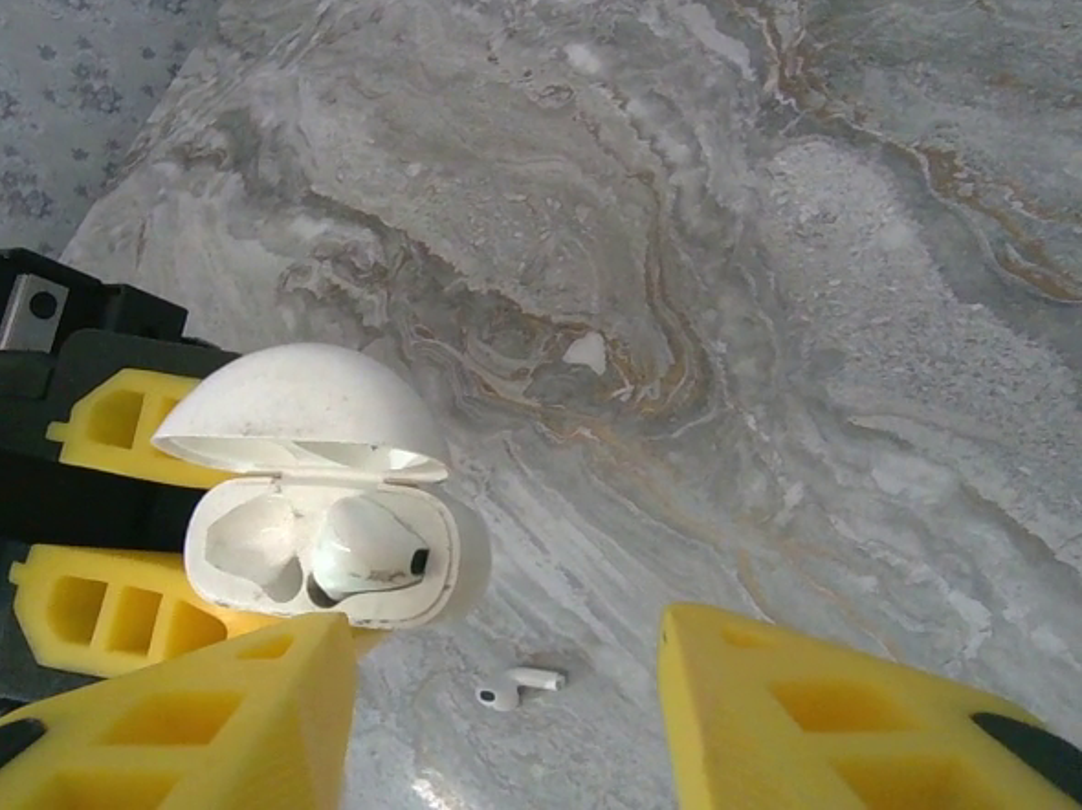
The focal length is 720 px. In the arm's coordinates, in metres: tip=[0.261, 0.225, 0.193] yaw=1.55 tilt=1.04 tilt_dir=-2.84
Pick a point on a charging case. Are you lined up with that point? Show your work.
Charging case: pixel (318, 426)
Going straight down, the gripper lands at: (767, 711)
Gap right in the picture ≈ -0.017 m
Gap up in the picture ≈ 0.026 m
Picture right, in the arm's axes = (cos(yaw), sin(yaw)) = (cos(1.55), sin(1.55)) = (0.021, 1.000)
Picture up, in the arm's axes = (-sin(yaw), cos(yaw)) = (-1.000, 0.021)
Move = gap right × picture right + gap up × picture up = -0.017 × (0.021, 1.000) + 0.026 × (-1.000, 0.021) = (-0.026, -0.016) m
Goal = tip + move = (0.261, 0.225) + (-0.026, -0.016) = (0.235, 0.209) m
Distance to move = √((-0.026)² + (-0.016)²) = 0.031 m
Lined up (within 0.02 m)? 0.031 ≥ 0.02, so no
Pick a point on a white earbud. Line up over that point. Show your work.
White earbud: pixel (367, 552)
Going straight down, the gripper lands at: (767, 711)
Gap right in the picture ≈ -0.017 m
Gap up in the picture ≈ 0.012 m
Picture right, in the arm's axes = (cos(yaw), sin(yaw)) = (cos(1.55), sin(1.55)) = (0.021, 1.000)
Picture up, in the arm's axes = (-sin(yaw), cos(yaw)) = (-1.000, 0.021)
Move = gap right × picture right + gap up × picture up = -0.017 × (0.021, 1.000) + 0.012 × (-1.000, 0.021) = (-0.012, -0.017) m
Goal = tip + move = (0.261, 0.225) + (-0.012, -0.017) = (0.249, 0.208) m
Distance to move = √((-0.012)² + (-0.017)²) = 0.021 m
Already lined up (within 0.02 m)? 0.021 ≥ 0.02, so no
